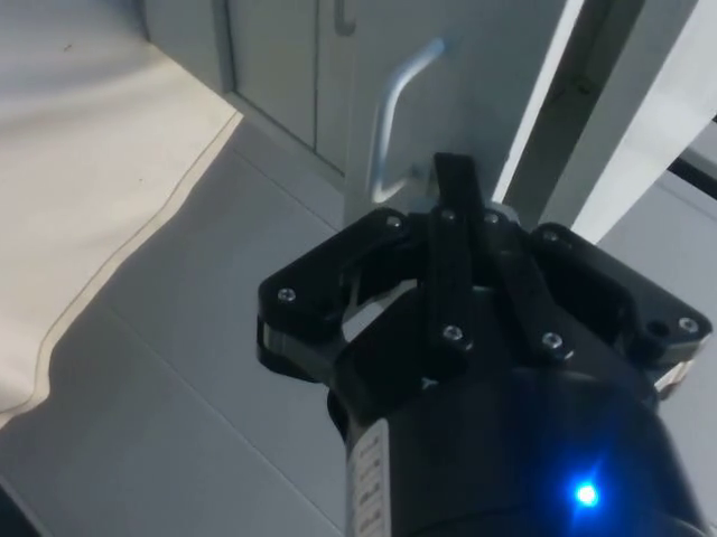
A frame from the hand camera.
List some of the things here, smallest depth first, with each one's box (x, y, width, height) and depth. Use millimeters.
- gray cabinet: [316, 0, 44, 172]; 351 mm
- gray cabinet: [227, 0, 90, 147]; 405 mm
- gray cabinet: [140, 0, 93, 93]; 452 mm
- beige fabric sheet: [0, 0, 239, 426]; 542 mm

